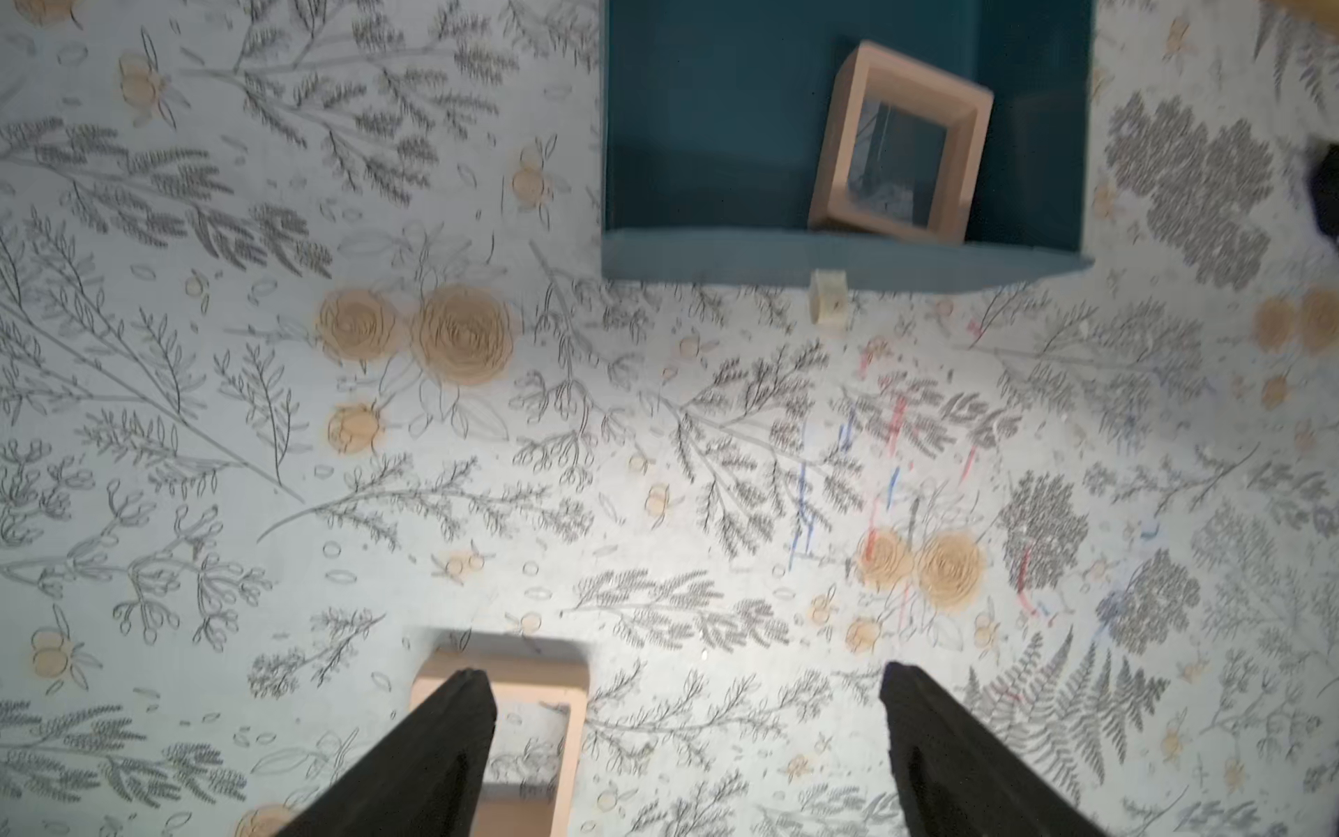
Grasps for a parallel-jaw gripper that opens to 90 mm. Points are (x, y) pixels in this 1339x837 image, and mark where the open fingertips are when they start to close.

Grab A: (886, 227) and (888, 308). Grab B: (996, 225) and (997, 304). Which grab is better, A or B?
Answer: A

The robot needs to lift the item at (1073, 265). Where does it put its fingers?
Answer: [[816, 210], [877, 321]]

